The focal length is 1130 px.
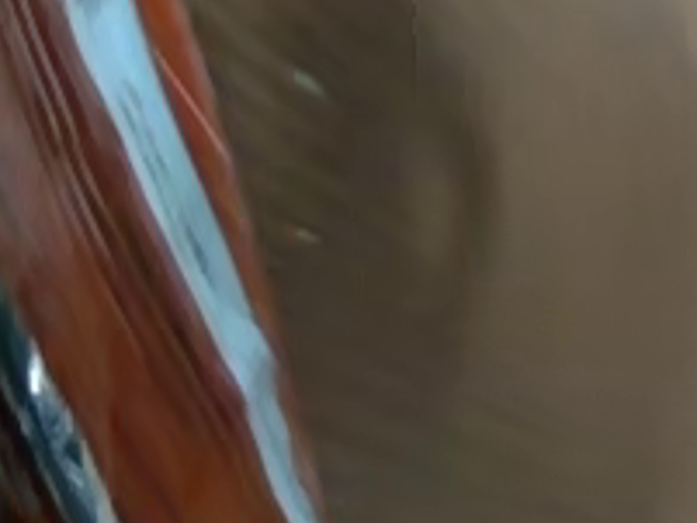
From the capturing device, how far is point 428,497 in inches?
6.19

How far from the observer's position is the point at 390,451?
0.15m

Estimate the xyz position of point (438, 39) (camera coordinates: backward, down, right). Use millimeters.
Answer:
(-147, -29, 12)

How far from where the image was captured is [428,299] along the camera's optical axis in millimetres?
152

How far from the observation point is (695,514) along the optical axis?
0.24 meters

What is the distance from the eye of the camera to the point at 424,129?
147mm

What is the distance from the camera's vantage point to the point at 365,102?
137 millimetres

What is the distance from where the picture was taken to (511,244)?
0.17m

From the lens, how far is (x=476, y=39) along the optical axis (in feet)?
0.51

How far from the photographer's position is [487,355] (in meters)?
0.17
